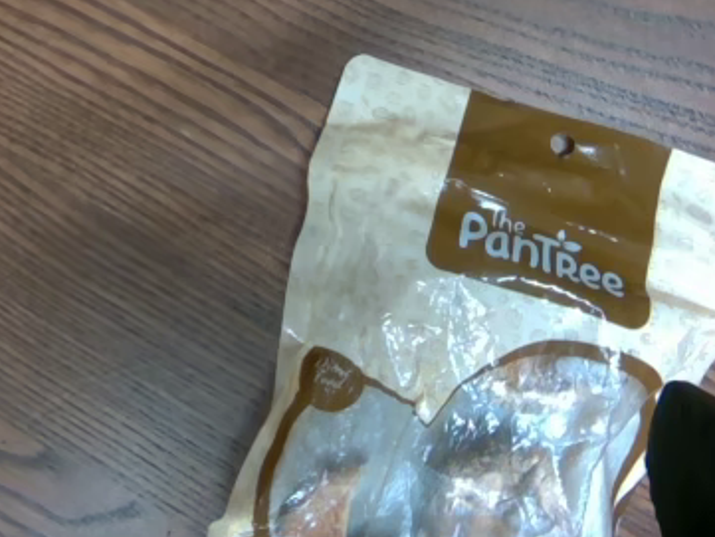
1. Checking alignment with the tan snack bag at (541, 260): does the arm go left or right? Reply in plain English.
For the tan snack bag, it's right.
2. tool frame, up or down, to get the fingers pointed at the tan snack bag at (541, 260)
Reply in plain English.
The gripper should go down.
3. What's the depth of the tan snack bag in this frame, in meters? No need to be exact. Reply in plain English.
0.20 metres.
